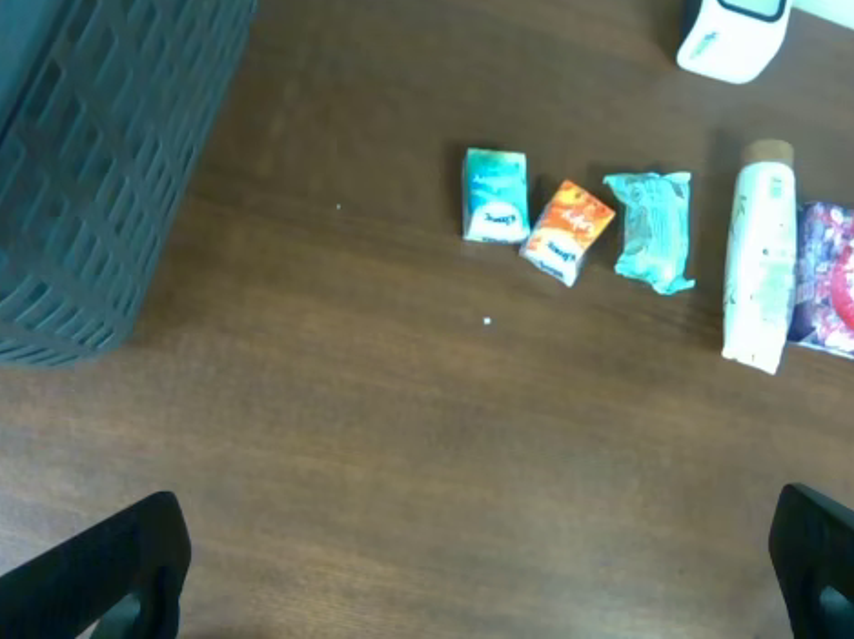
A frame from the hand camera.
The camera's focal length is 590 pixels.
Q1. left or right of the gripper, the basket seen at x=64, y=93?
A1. left

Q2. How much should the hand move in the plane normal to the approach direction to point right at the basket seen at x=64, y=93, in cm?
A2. 16.6 to the left, 4.8 up

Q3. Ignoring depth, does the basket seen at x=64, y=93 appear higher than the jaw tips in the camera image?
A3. yes

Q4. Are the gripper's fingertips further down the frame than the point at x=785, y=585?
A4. no

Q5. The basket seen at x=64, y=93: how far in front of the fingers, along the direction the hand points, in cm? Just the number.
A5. 17.6

